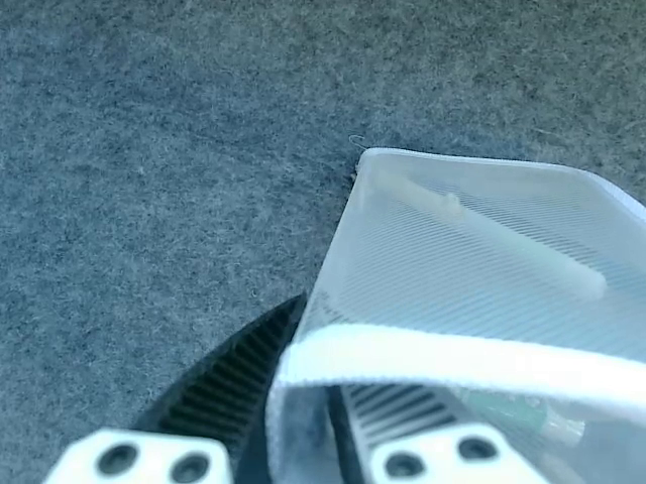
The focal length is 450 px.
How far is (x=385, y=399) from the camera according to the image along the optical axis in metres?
0.09

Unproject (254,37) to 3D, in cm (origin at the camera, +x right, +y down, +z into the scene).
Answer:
(-4.3, -12.7, 28.5)

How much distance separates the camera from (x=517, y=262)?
0.813ft

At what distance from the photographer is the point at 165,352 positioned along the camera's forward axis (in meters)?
0.27

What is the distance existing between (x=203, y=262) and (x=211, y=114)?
0.300ft

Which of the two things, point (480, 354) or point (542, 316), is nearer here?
point (480, 354)

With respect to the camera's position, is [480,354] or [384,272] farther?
[384,272]

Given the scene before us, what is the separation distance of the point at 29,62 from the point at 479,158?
287 millimetres

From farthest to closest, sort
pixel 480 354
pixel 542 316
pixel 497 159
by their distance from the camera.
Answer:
pixel 497 159 → pixel 542 316 → pixel 480 354

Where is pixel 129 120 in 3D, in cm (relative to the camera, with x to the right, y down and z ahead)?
(-12.0, -7.5, 28.2)

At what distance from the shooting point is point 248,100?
0.922 feet

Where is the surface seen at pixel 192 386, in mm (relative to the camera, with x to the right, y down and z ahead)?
(-27, 29, 92)

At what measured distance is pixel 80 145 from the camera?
281 mm

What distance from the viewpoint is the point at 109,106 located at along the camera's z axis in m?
0.28

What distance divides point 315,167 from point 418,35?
0.10 metres

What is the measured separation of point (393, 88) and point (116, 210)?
0.601 ft

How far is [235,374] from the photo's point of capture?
0.10m

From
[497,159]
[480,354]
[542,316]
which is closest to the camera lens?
[480,354]

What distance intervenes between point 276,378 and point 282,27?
0.25 meters

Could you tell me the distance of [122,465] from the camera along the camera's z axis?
7.2 cm

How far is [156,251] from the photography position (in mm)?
273

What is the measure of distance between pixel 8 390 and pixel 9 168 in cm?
13.3
